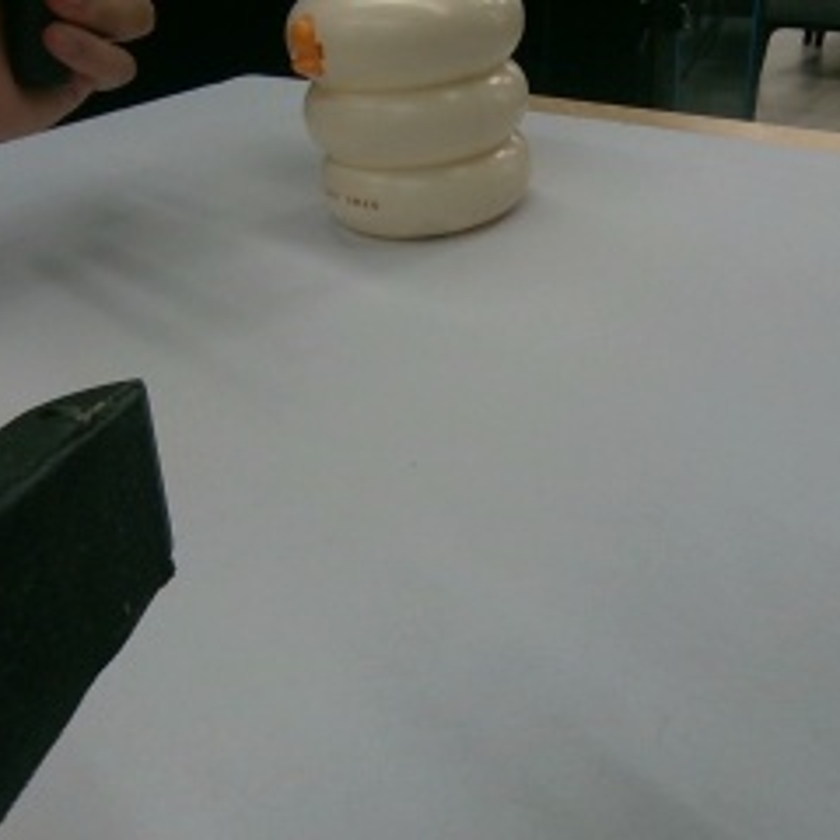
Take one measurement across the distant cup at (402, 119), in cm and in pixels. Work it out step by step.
Physical size ≈ 9.4 cm
Edge pixels: (306, 119), (523, 119)
Size in the image = 523 - 306 = 217 px
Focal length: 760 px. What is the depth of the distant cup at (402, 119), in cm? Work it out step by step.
Distance = focal length · physical size / size in the image = 760 · 9.4 / 217 = 32.9 cm
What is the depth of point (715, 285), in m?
0.29
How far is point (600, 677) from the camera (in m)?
0.16
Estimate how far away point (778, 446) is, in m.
0.21
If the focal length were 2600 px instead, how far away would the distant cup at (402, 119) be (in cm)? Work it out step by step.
Distance = focal length · physical size / size in the image = 2600 · 9.4 / 217 = 112.6 cm
